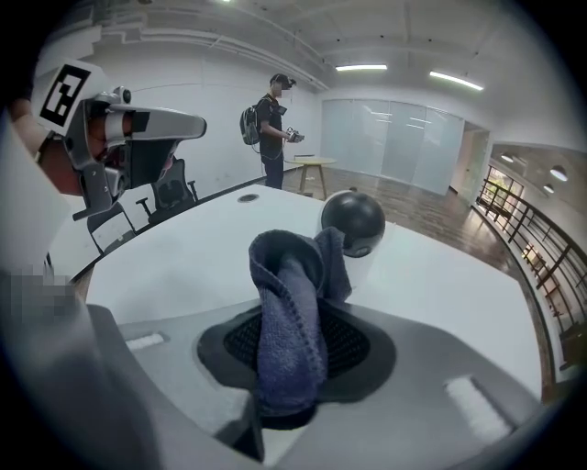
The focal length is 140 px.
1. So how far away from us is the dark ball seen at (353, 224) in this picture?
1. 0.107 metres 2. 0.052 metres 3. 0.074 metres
1.
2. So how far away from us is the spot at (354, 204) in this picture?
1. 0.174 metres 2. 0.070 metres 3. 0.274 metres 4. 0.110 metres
4.
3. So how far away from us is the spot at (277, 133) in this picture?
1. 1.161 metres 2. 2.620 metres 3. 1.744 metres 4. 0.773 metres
1.
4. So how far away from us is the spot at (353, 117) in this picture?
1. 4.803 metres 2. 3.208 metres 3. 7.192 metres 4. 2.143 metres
2.
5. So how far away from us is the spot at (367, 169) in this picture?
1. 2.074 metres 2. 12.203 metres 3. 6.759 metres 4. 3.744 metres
4.
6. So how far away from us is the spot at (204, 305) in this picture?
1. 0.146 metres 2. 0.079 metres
1.
